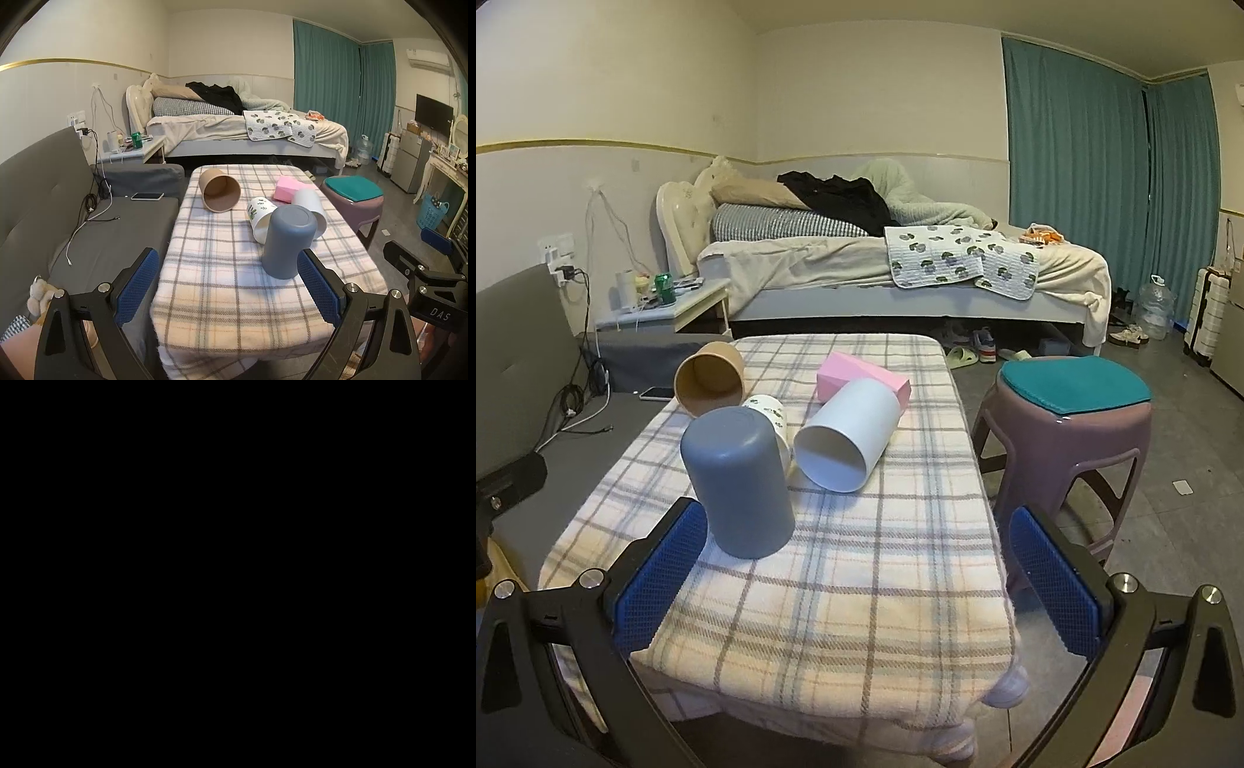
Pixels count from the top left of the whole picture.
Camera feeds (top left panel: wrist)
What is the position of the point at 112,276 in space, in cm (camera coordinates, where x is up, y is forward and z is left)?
(-24.4, 45.2, 36.7)

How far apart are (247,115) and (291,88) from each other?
5.835ft

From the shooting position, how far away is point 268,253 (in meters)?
0.254

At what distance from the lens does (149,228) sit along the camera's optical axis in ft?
2.156

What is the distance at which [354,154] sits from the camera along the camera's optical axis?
240.0 centimetres

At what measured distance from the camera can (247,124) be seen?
1448mm

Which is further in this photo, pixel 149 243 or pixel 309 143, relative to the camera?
pixel 309 143

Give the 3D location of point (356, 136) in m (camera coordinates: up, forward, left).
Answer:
(1.342, 2.887, -2.698)

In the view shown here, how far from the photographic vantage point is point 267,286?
246 mm

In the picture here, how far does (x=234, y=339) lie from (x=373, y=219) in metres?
0.703

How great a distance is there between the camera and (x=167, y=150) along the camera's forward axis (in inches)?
58.77

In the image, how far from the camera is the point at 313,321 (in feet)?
0.608

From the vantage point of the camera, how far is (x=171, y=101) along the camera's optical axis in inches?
60.40

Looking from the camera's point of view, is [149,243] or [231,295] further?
[149,243]

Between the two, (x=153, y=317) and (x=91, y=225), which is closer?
(x=153, y=317)

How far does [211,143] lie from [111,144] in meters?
0.827

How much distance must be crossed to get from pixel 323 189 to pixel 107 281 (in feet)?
2.790

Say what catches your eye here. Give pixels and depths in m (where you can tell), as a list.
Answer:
- grey sofa (59, 205)
- patterned white cup (259, 215): 0.307 m
- bed (248, 131): 1.463 m
- brown paper cup (219, 190): 0.474 m
- plaid-covered table (223, 281): 0.256 m
- grey-blue cup (287, 241): 0.219 m
